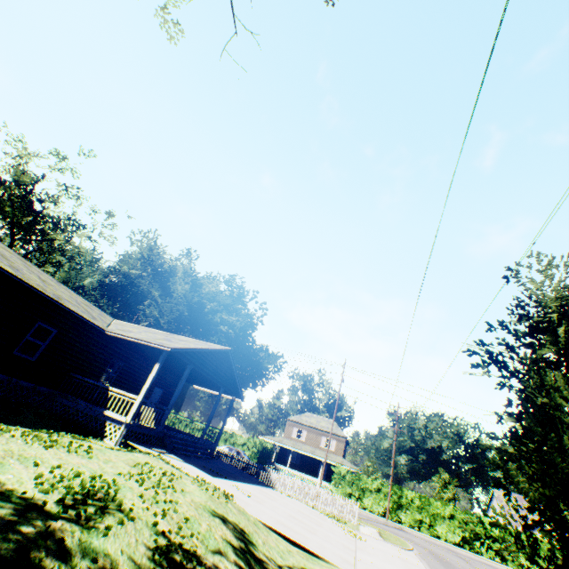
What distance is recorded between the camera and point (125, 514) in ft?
16.9

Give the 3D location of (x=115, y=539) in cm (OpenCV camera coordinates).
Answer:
(-268, 403, 450)

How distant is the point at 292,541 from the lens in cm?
994

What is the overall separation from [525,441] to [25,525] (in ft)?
24.6

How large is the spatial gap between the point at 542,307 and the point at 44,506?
8655mm

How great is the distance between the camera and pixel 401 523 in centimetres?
3178

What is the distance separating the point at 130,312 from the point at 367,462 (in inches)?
2567

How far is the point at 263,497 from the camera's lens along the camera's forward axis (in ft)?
46.2

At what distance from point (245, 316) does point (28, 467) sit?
61190 mm

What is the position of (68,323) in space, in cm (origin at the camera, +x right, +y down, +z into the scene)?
(-1102, 198, 1454)

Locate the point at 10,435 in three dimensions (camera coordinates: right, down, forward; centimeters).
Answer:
(-661, 363, 686)

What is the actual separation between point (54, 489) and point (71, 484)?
0.51 meters

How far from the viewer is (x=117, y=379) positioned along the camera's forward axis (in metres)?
17.8

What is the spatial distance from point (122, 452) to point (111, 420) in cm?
436

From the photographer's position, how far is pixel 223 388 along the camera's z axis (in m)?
20.4

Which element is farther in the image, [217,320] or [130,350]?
[217,320]

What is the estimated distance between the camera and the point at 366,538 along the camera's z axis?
1567cm

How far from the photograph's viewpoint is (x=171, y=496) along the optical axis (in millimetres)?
7074

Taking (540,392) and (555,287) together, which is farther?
(555,287)

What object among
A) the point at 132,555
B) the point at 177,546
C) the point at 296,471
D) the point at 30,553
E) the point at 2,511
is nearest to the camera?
the point at 30,553

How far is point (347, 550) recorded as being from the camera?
11352 mm

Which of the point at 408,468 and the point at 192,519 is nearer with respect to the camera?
the point at 192,519

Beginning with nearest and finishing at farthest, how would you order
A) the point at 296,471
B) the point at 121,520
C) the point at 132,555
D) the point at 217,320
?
the point at 132,555
the point at 121,520
the point at 296,471
the point at 217,320
